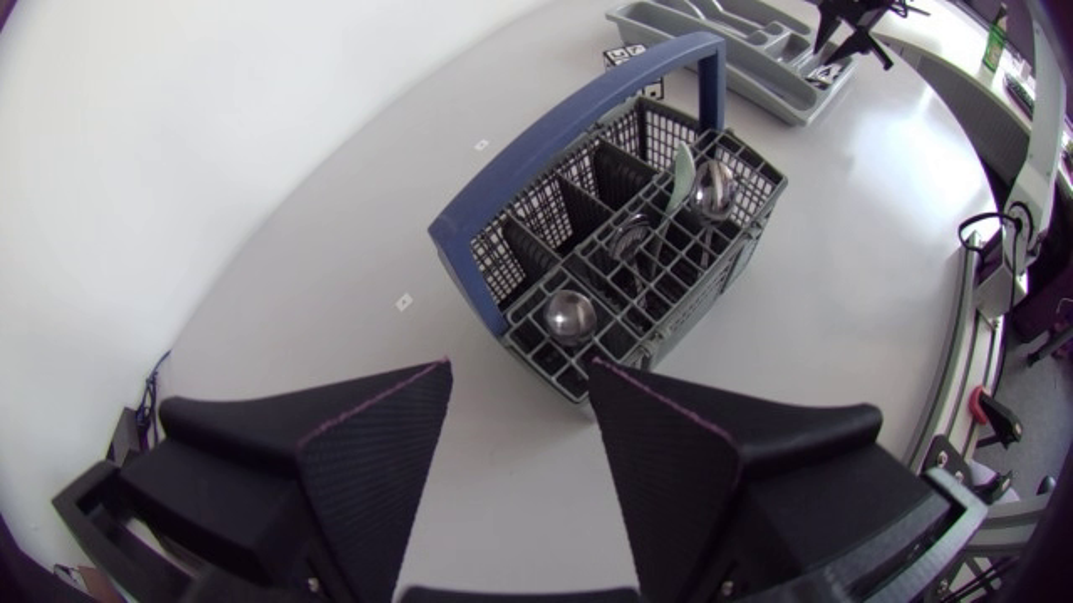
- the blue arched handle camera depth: 6 in
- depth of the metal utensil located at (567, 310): 8 in
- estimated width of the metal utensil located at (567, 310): 1 in
